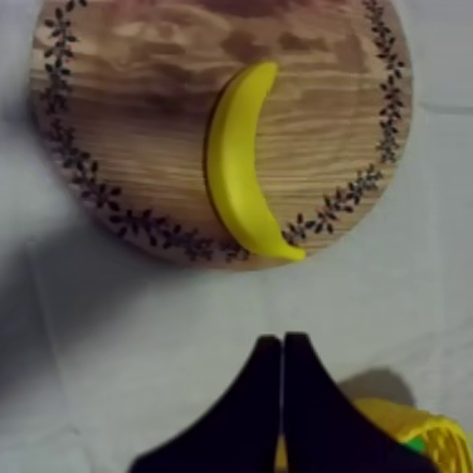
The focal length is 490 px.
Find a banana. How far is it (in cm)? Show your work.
Location: (235, 164)
Opposite edges: (234, 75), (261, 256)
Size in the image = sqrt((261 - 234)^2 + (256 - 75)^2) = 183 px
True size: about 12.6 cm
Distance = focal length * true size / size in the image = 490 * 12.6 / 183 = 33.7 cm
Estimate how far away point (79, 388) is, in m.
0.315
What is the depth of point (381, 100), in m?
0.388
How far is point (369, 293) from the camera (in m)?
0.411
